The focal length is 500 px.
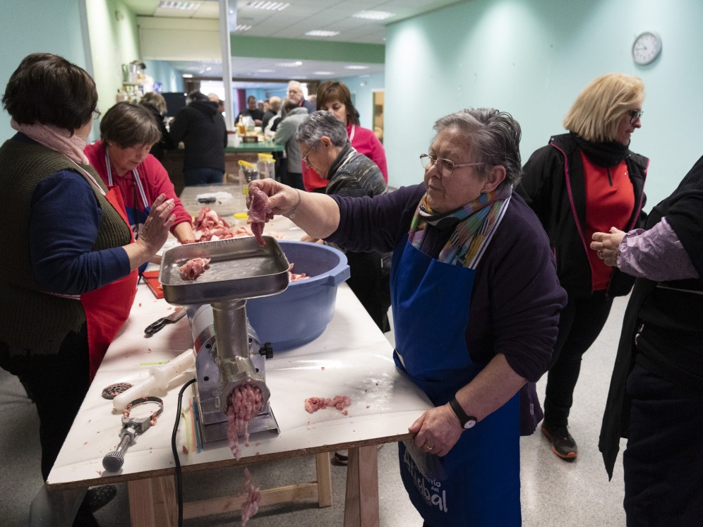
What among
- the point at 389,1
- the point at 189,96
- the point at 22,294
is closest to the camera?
the point at 22,294

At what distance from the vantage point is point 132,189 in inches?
85.2

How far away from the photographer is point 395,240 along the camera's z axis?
1.40m

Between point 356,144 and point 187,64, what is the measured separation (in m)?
13.2

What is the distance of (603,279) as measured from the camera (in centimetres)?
202

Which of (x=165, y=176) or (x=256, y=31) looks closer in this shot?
(x=165, y=176)

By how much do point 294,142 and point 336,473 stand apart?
3704 mm

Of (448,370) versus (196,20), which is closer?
(448,370)

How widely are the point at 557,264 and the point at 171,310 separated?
151cm

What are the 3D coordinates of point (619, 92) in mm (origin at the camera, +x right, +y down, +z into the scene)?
(1026, -657, 1886)

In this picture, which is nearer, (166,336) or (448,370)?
(448,370)

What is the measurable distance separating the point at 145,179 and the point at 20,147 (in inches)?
35.4

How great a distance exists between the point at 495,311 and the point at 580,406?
1.91m

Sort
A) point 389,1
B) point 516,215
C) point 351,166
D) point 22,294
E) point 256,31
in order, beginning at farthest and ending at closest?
point 256,31, point 389,1, point 351,166, point 22,294, point 516,215

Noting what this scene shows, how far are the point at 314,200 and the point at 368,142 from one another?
2384 mm

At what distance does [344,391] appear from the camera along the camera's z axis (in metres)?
1.25

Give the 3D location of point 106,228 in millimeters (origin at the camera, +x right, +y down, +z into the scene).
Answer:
(-704, -102, 1443)

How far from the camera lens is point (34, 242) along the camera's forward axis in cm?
128

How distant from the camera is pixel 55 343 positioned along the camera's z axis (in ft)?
4.66

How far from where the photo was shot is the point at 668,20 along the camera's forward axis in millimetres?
4049

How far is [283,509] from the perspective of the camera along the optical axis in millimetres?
1974

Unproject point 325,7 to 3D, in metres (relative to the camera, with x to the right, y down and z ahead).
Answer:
(-0.41, -4.10, 7.97)

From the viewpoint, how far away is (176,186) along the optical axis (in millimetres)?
6159
